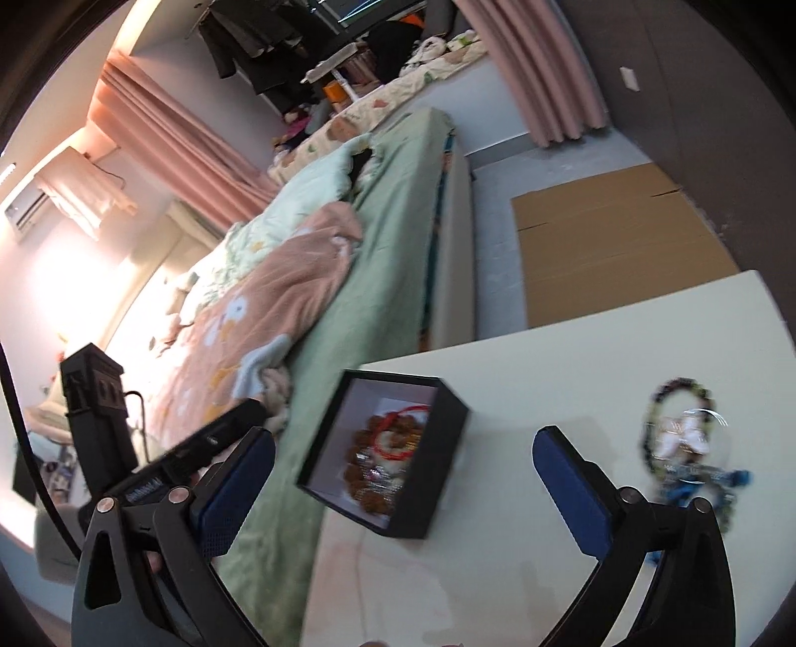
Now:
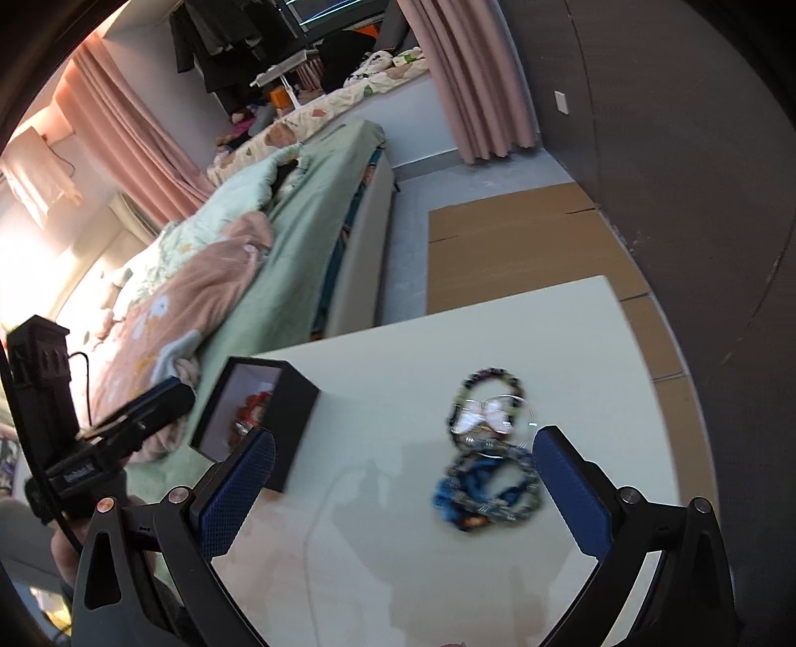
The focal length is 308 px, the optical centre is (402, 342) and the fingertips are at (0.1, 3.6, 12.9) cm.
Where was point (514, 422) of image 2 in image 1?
[708, 439]
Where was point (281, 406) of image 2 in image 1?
[437, 433]
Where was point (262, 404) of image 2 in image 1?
[393, 429]
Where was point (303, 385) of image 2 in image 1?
[454, 406]
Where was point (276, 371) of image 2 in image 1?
[429, 391]
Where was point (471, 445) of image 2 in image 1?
[674, 472]
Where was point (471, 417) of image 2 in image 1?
[670, 438]
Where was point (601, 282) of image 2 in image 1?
[753, 279]
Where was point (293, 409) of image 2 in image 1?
[446, 435]
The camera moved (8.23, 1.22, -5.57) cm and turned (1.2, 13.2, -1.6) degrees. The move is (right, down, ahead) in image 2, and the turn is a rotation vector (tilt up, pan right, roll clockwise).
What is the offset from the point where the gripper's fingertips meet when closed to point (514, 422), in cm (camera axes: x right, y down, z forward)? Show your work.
In image 1: (708, 439)
Lens distortion: too large to triangulate
Depth by eye ~ 21.3 cm
Right of the camera ~ 8.3 cm
Down from the camera ~ 5.9 cm
Offset = (right, down, depth) - fingertips = (8.3, 5.9, 21.3) - (0.1, 3.6, 12.9) = (8.2, 2.3, 8.4) cm
Between the fingers? no
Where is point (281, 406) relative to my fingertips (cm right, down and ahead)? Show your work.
In image 1: (437, 433)
Lens distortion: too large to triangulate
Depth by eye ~ 25.8 cm
Right of the camera ~ -10.9 cm
Down from the camera ~ 5.8 cm
Offset = (right, down, depth) - fingertips = (-10.9, 5.8, 25.8) - (0.1, 3.6, 12.9) = (-11.0, 2.2, 12.9) cm
Between the fingers? no
